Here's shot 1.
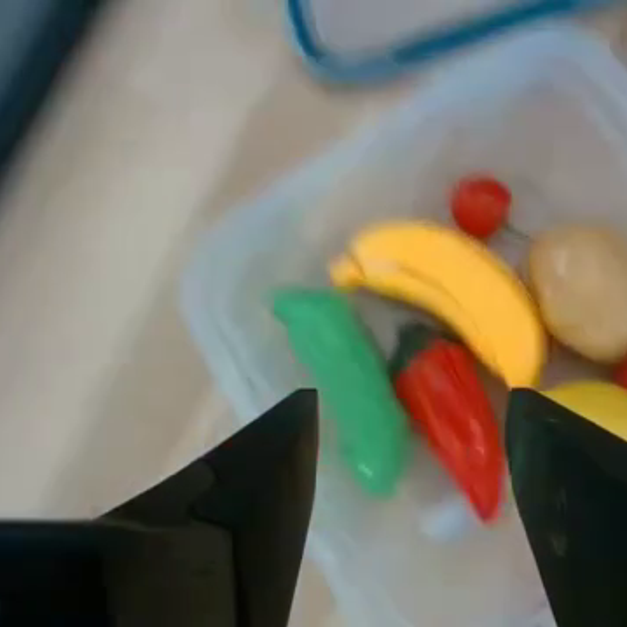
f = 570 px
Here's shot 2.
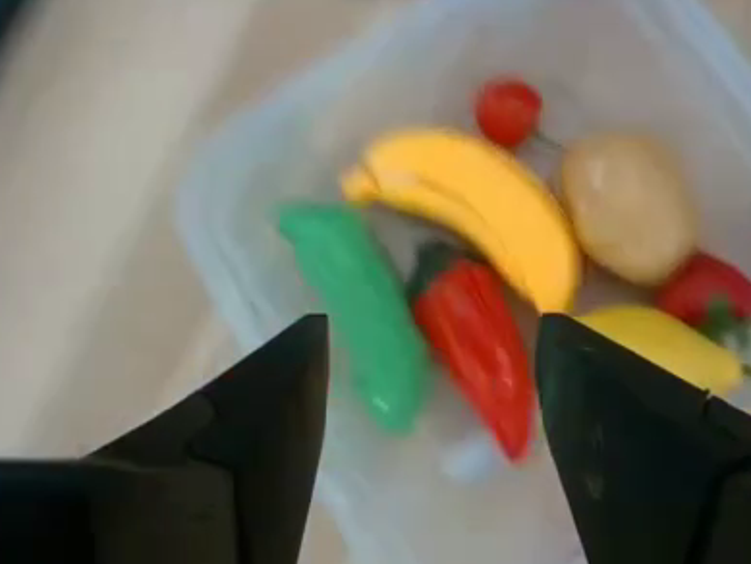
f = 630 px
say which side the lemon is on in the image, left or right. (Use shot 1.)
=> right
